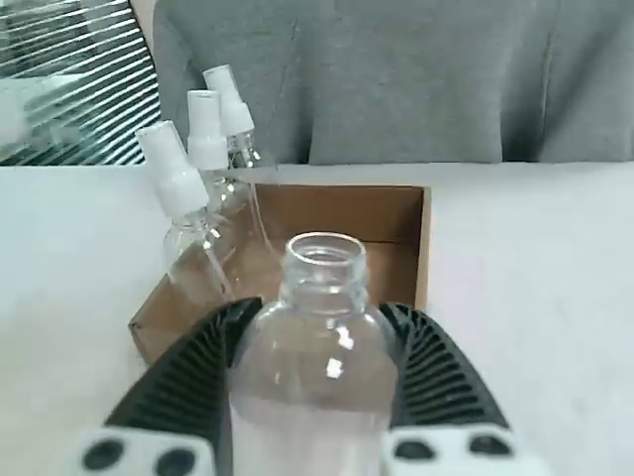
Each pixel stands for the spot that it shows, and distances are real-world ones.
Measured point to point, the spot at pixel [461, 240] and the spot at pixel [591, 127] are 0.172 meters apart.
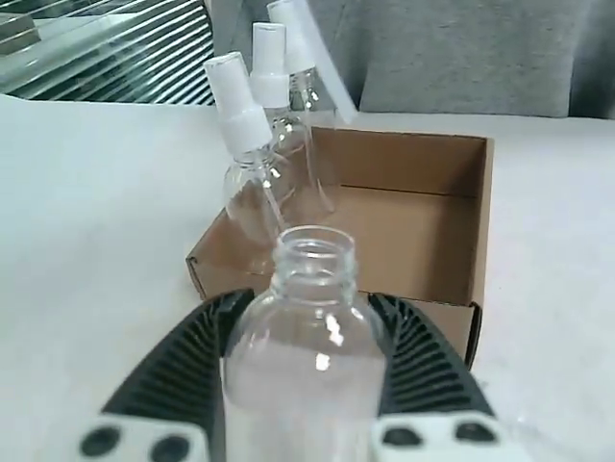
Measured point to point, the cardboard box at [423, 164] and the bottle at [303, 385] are 0.249 meters apart.
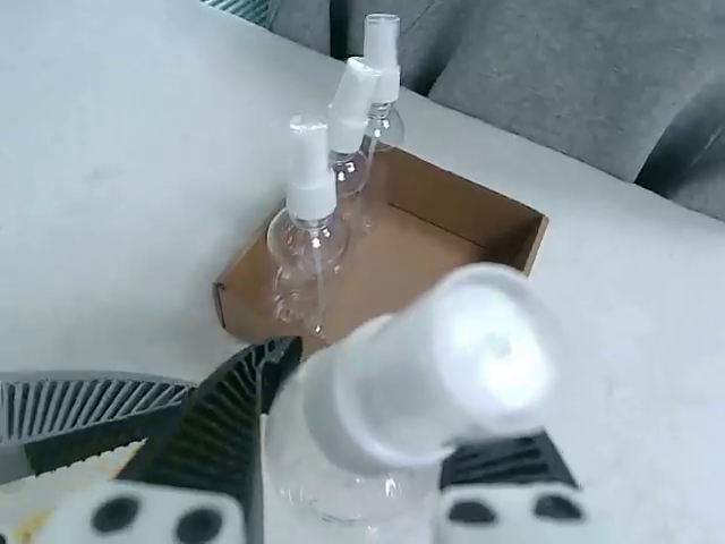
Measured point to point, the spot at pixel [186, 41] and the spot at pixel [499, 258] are 0.364 meters apart.
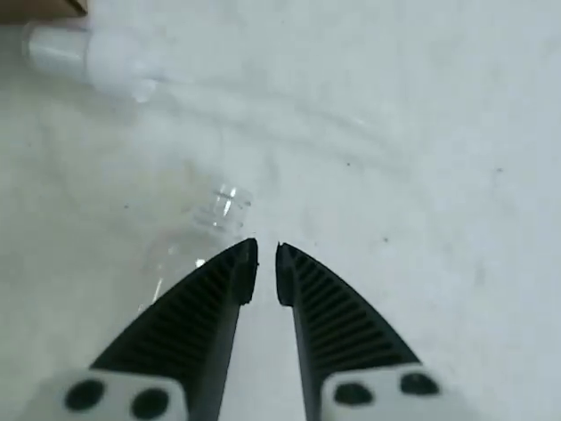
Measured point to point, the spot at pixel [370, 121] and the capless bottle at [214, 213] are 0.077 meters apart.
